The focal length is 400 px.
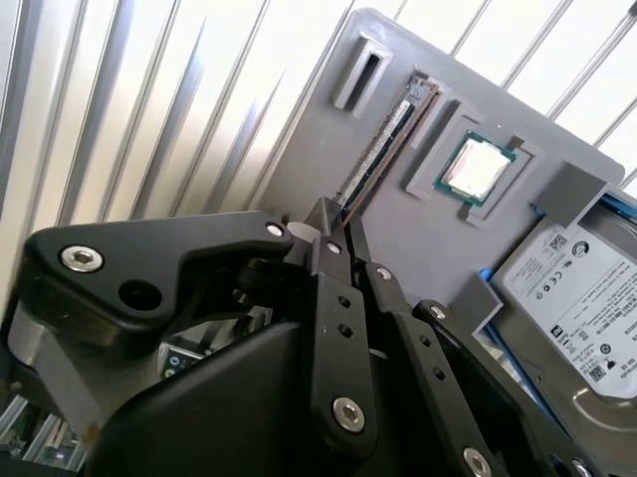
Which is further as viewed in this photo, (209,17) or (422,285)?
(422,285)

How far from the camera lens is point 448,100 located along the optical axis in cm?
22.2

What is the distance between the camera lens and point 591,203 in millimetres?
219

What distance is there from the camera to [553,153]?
9.58 inches

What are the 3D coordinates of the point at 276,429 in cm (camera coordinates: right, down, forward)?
(-0.7, 3.1, 6.2)

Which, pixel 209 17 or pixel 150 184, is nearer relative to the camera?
pixel 209 17

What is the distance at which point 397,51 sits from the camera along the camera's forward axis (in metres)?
0.210

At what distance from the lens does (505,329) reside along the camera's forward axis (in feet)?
0.833

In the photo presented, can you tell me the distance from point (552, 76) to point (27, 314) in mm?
268

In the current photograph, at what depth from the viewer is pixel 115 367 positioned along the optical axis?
6.4cm

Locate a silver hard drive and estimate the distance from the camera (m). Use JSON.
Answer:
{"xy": [577, 299], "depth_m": 0.215}

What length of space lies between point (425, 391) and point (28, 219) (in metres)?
0.274

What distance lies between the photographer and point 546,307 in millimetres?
231

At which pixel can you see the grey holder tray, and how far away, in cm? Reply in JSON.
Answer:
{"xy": [300, 169], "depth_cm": 24.0}

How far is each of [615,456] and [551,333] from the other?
6.4 centimetres

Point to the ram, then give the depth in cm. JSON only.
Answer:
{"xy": [388, 149], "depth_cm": 14.0}

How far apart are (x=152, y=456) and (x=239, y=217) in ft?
0.214

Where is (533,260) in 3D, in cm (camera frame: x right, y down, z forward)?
(13.8, 1.5, 25.0)

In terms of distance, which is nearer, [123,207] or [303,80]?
[303,80]

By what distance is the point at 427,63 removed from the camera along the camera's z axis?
8.43 inches

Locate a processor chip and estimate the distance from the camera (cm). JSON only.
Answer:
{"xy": [477, 167], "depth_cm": 23.3}
